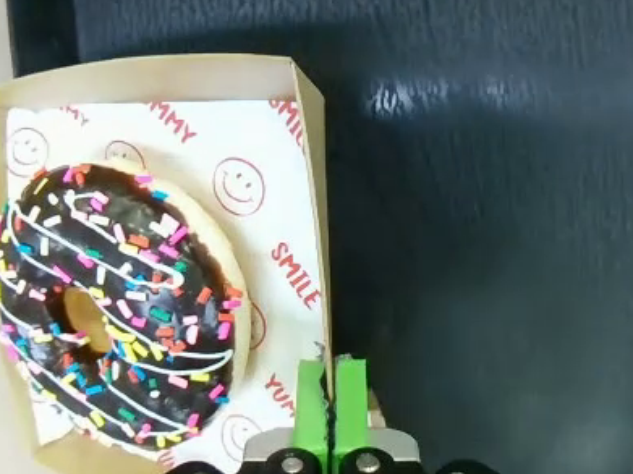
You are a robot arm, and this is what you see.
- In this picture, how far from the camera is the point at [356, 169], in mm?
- Looks like 227 mm.
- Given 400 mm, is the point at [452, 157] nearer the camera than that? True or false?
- true
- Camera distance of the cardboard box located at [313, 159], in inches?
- 5.9 in or so.
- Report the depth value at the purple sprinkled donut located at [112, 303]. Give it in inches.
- It's about 6.2 in away.
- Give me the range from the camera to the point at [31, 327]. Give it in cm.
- It's 17.0 cm away.
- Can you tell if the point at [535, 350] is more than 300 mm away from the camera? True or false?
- false
